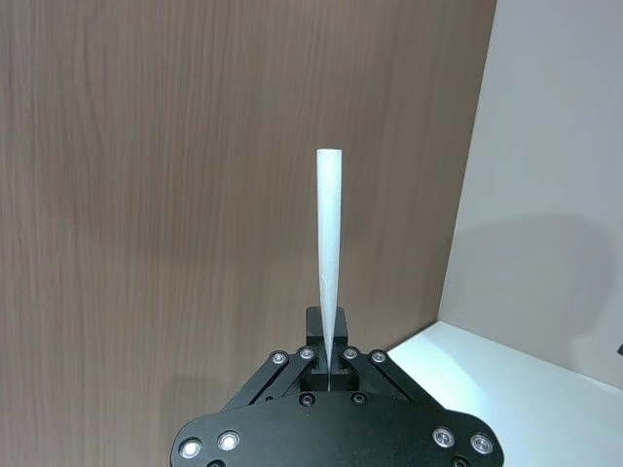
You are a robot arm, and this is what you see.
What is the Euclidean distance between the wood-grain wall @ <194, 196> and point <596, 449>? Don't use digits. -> five hundred twelve millimetres
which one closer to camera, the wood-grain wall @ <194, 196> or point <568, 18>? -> the wood-grain wall @ <194, 196>
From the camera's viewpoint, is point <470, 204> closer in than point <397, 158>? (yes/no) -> no
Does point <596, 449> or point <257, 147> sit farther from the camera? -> point <596, 449>
